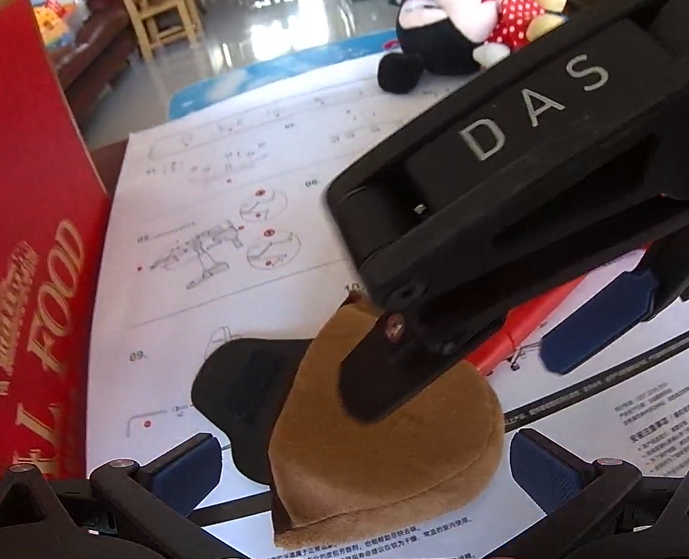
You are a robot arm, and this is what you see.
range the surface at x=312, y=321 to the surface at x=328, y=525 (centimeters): 11
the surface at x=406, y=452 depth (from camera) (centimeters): 15
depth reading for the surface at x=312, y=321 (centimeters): 23
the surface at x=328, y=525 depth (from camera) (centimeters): 15
